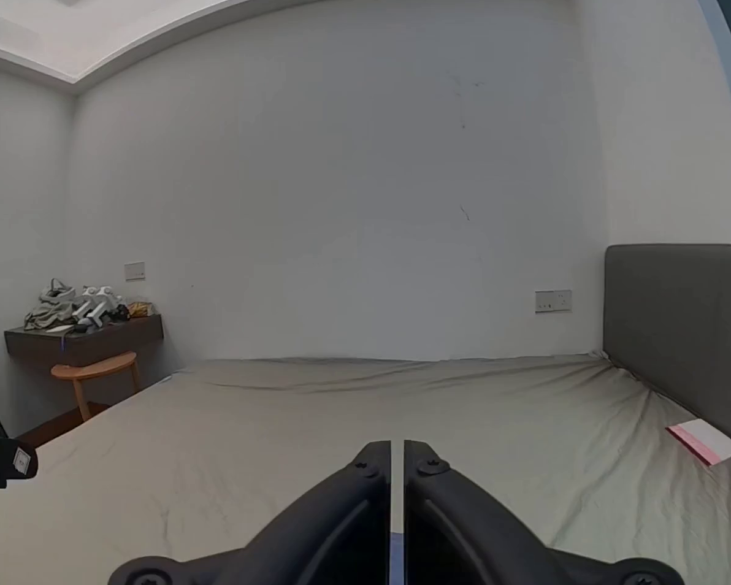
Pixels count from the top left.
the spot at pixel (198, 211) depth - 1.62 m
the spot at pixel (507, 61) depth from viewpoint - 1.29 m
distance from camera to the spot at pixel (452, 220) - 1.42 m
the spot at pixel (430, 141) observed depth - 1.40 m
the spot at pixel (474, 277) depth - 1.43 m
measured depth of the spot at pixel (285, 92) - 1.48 m
